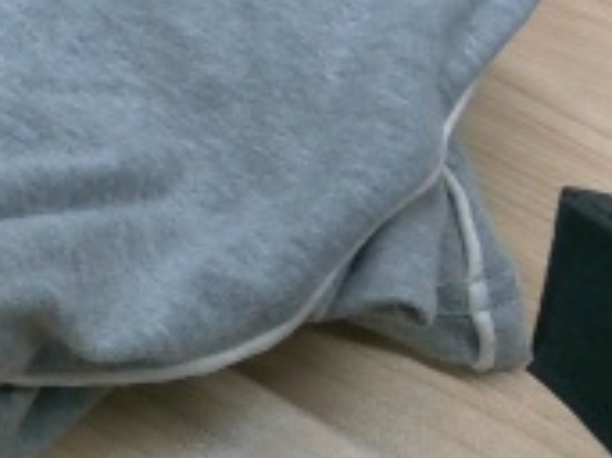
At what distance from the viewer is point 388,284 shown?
13.5cm

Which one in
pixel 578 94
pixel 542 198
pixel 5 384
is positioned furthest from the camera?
pixel 578 94

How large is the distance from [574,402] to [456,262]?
0.067 metres

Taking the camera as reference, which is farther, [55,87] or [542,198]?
[542,198]

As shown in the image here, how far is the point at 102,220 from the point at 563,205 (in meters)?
0.075

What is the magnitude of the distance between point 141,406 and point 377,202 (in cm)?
6.4

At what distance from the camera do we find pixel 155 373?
0.410 feet

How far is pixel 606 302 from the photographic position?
92mm

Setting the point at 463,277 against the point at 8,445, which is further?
the point at 463,277

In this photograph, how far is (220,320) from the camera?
0.407 ft

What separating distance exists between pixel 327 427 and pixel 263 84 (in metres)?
0.070

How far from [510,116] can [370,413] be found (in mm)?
92

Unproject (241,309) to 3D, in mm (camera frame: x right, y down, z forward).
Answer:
(-10, 13, 124)

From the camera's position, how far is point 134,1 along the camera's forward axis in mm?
154

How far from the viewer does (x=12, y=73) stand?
142 millimetres

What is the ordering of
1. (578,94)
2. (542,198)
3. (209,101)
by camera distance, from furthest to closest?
(578,94)
(542,198)
(209,101)

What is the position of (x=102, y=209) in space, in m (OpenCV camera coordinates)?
(-0.037, -0.003, 0.136)

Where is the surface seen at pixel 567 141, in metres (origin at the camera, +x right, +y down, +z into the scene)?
(0.064, -0.023, 0.214)

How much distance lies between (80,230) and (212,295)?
0.088 feet

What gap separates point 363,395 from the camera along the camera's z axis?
16.9 centimetres

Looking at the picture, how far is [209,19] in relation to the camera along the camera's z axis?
15.6cm

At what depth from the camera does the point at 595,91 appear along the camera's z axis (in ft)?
0.740

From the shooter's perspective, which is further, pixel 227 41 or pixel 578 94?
pixel 578 94
